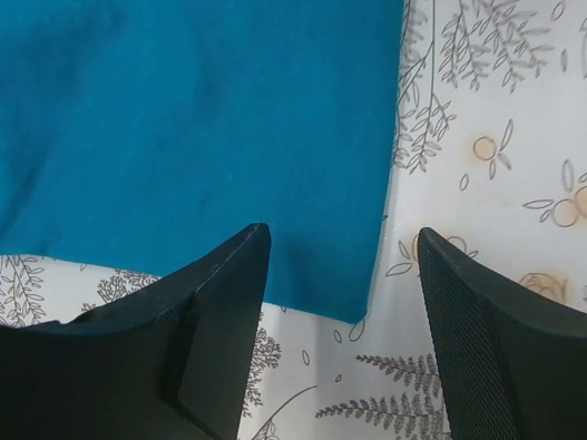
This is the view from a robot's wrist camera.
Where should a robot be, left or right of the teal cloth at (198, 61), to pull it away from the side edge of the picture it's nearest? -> right
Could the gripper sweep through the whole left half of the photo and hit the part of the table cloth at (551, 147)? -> no
